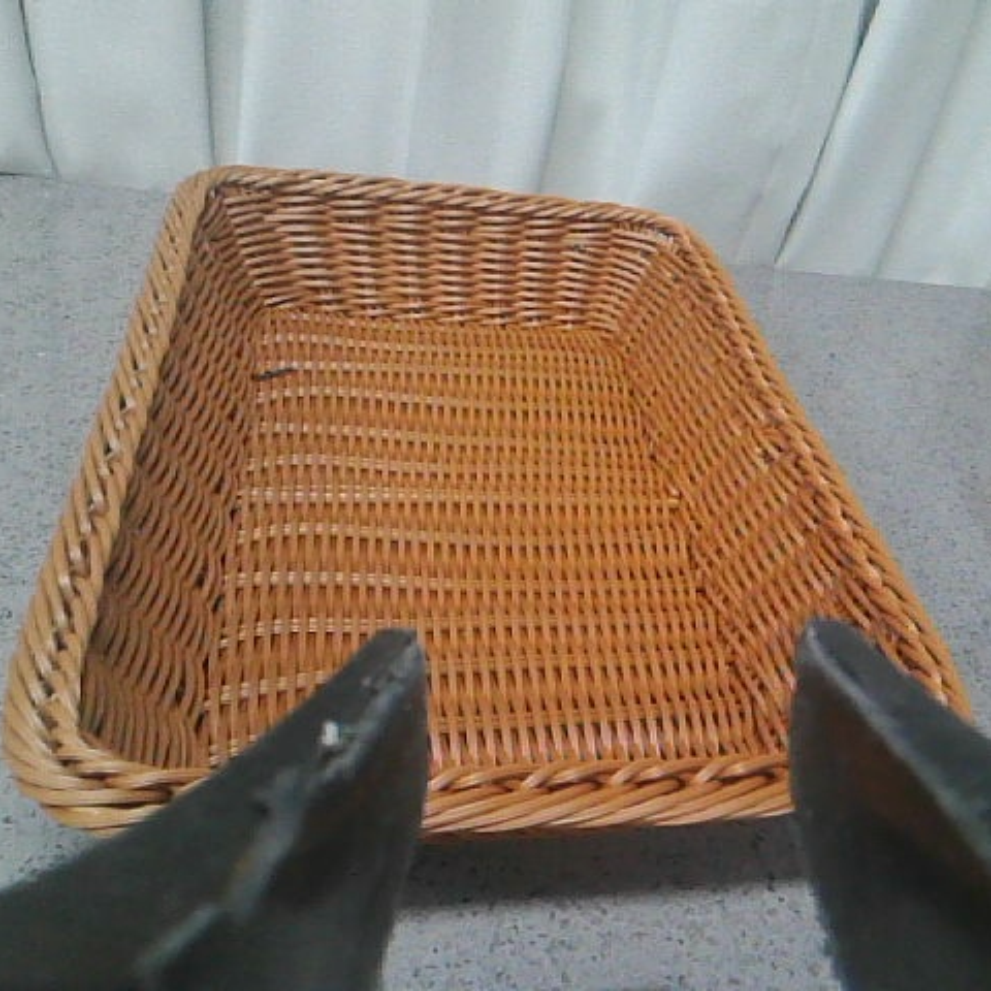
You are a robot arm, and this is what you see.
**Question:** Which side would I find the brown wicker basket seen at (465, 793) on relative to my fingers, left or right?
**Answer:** left

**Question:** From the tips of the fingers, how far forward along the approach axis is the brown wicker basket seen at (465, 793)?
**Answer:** 9.2 cm

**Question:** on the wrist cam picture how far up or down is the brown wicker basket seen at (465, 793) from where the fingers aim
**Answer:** down by 8.1 cm

